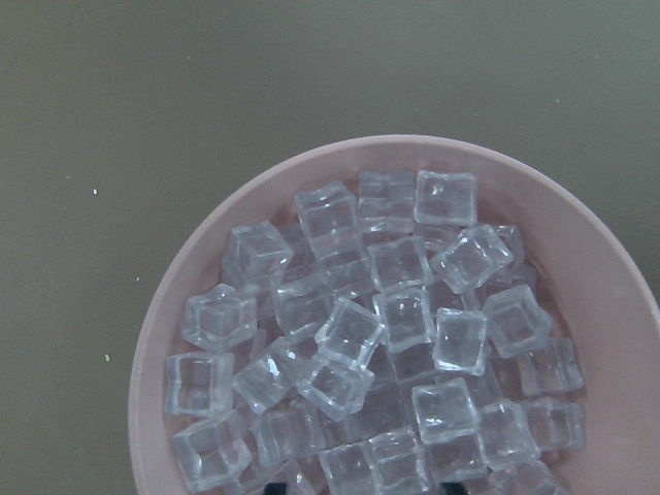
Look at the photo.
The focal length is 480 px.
viewer distance to pixel 630,129 (inches): 11.5
camera range to pixel 90,316 (inches): 10.7
farther from camera (pixel 617,194 vs pixel 341,295): pixel 617,194
farther one between pixel 264,470 and pixel 578,162: pixel 578,162
pixel 607,67 z distance from camera (inches): 11.9
